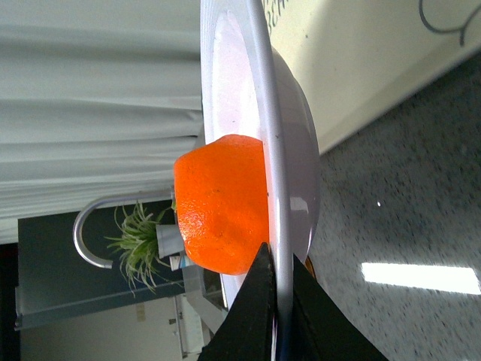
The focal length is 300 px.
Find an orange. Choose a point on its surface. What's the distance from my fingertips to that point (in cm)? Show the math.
Where the fingertips would meet: at (264, 251), depth ≈ 10.0 cm
Orange: at (219, 178), depth ≈ 12.9 cm
Ahead = object depth − fingertip depth = 12.9 − 10.0 = 2.9 cm
Right of the fingertips ≈ -1.7 cm
Down from the fingertips ≈ -2.5 cm
Straight-line distance = √(ahead² + right² + down²) = √(2.9² + (-1.7)² + (-2.5)²) = 4.2 cm
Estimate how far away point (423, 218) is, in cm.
19.7
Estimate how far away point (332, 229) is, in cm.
30.3
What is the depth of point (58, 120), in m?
0.67
